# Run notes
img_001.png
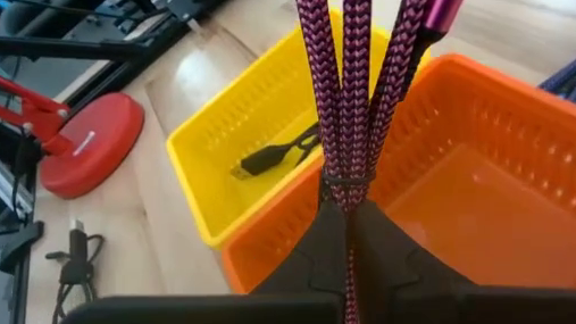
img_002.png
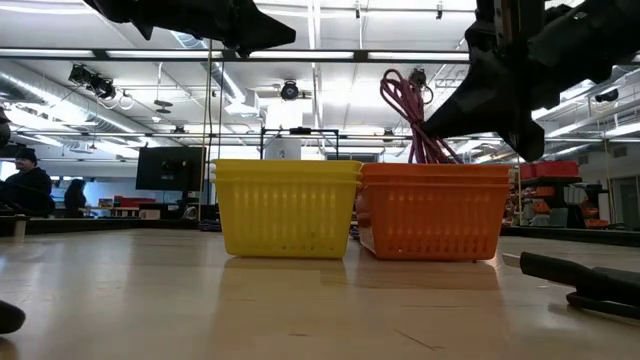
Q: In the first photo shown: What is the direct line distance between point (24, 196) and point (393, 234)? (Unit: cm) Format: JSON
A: {"answer_cm": 54.1}
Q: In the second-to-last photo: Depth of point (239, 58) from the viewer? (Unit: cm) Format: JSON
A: {"answer_cm": 43.3}
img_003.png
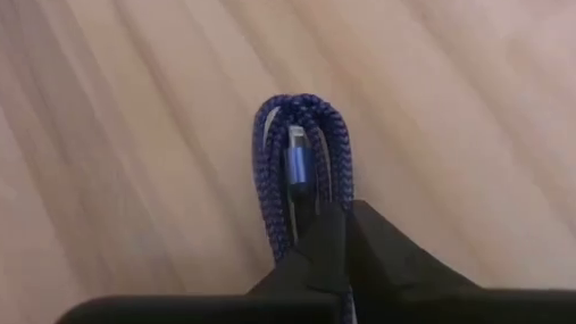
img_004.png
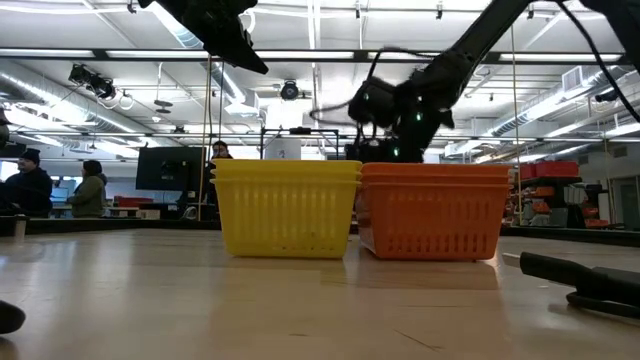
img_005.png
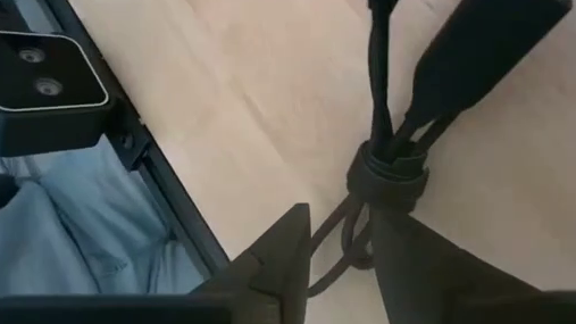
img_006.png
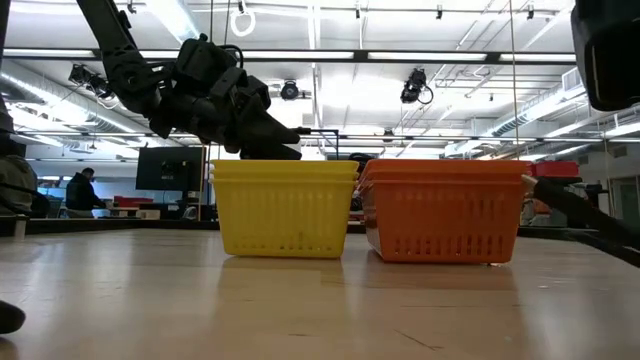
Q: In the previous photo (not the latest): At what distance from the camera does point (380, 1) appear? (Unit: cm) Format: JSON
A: {"answer_cm": 8.1}
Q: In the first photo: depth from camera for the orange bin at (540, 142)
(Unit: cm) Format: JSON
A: {"answer_cm": 15.3}
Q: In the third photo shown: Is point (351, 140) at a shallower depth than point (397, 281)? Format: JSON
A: {"answer": false}
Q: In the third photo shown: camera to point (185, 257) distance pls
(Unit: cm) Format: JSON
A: {"answer_cm": 12.3}
